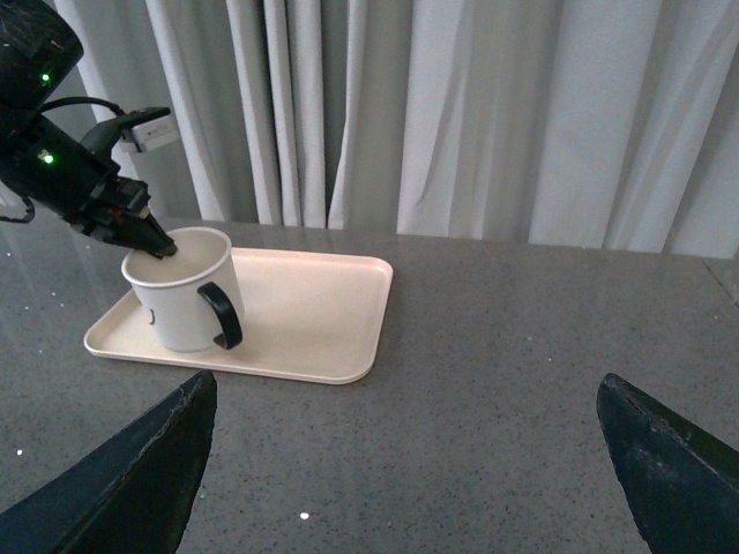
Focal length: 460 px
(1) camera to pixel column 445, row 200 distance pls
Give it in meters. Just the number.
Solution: 0.637
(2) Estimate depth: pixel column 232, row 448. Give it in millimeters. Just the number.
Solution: 370
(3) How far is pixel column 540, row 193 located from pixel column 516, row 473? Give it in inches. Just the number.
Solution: 15.6
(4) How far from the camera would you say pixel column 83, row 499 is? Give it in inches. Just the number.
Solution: 2.5
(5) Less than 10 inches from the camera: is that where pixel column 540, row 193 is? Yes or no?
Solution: no
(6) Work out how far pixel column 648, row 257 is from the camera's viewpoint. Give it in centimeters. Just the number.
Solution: 62.3
